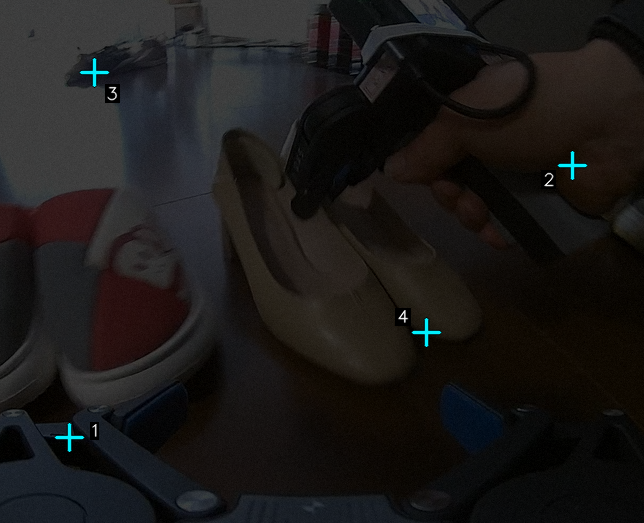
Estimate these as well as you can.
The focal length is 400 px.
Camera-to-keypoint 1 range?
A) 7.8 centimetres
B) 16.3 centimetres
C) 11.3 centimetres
A

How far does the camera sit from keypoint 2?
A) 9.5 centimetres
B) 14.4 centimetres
B

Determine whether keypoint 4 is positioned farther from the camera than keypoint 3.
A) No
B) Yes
A

